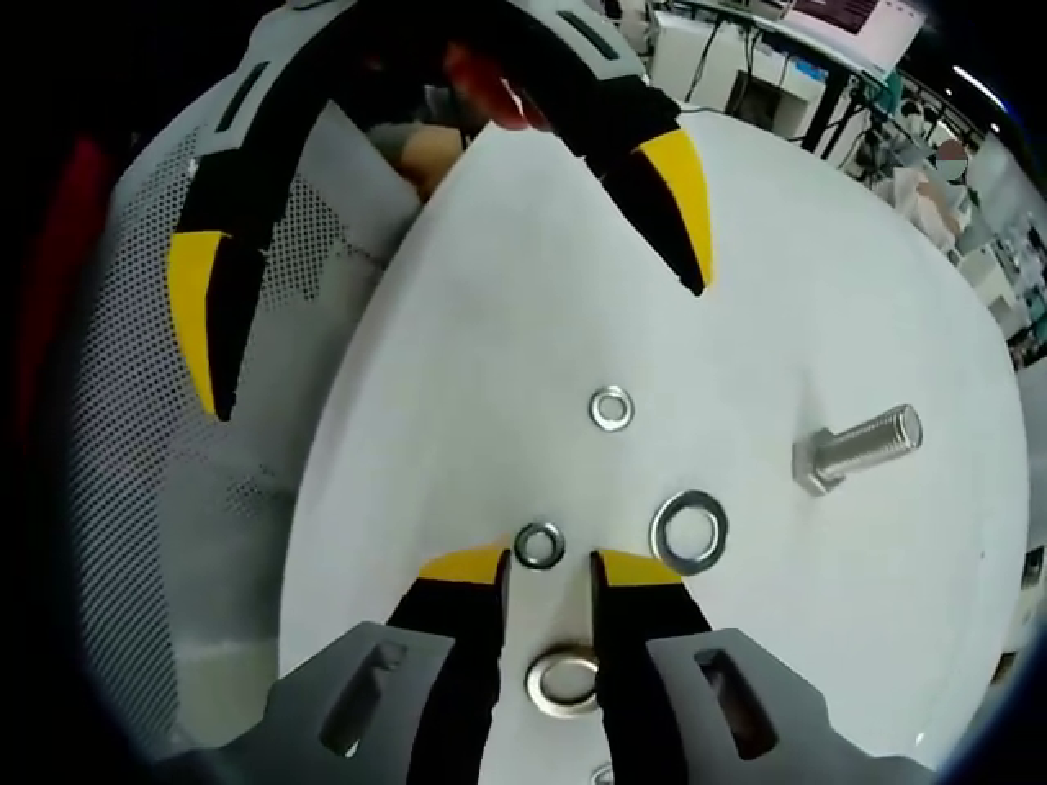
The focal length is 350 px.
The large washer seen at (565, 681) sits 4in from the camera.
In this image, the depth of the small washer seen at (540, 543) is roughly 5in.
